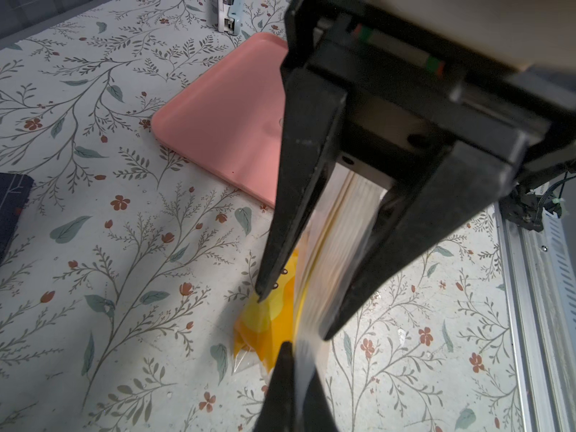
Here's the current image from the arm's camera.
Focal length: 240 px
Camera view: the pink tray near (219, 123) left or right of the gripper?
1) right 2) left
2)
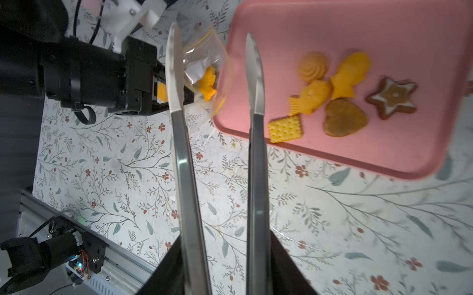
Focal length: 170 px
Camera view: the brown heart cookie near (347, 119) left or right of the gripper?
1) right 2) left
1)
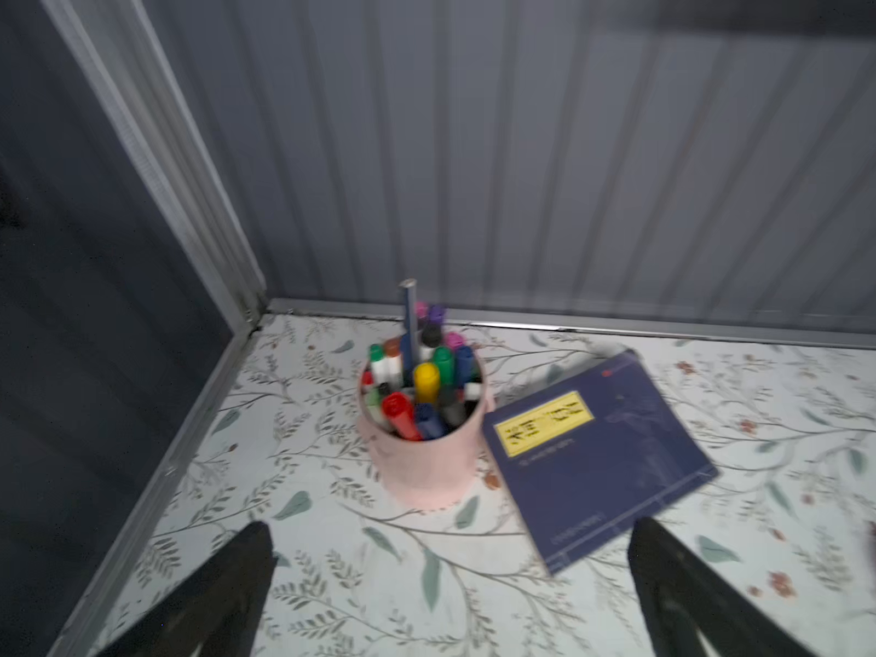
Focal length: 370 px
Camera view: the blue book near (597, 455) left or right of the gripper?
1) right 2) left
1)
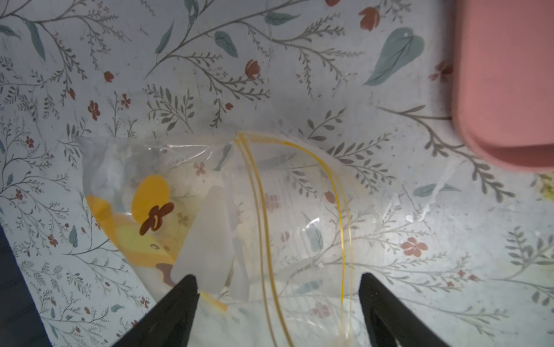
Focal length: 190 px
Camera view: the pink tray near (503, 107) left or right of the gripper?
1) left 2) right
2)
